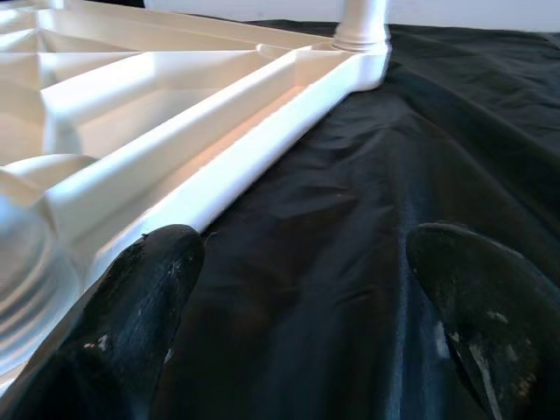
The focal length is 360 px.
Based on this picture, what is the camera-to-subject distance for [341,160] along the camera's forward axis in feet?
0.747

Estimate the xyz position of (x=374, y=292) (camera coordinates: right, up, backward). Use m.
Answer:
(0.037, -0.034, -0.139)

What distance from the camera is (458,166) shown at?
0.216 m

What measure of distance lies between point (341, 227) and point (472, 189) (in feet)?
0.271

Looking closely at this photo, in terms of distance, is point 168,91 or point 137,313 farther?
point 168,91

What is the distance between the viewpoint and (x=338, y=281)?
146 mm

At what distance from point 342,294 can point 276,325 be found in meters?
0.029

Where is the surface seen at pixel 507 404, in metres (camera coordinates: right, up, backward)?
(0.040, -0.034, -0.062)

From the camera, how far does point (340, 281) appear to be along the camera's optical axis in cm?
14.6

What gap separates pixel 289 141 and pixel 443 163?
97 mm

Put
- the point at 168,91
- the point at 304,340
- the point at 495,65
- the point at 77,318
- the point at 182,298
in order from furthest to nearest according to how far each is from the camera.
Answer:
the point at 495,65 → the point at 168,91 → the point at 304,340 → the point at 182,298 → the point at 77,318

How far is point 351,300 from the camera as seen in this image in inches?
5.39

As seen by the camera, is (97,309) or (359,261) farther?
(359,261)

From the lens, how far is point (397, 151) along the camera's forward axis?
0.233 m

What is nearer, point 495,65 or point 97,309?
point 97,309

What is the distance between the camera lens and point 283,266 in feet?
0.507

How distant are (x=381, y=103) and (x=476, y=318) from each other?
26.8 centimetres

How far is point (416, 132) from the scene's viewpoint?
0.851 ft

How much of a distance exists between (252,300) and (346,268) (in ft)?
0.140

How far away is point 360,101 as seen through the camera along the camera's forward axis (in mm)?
307

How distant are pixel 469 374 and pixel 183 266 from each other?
0.065 m

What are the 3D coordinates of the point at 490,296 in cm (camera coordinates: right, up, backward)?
(4.1, -1.7, -6.8)

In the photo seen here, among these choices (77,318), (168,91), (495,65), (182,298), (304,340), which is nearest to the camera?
(77,318)
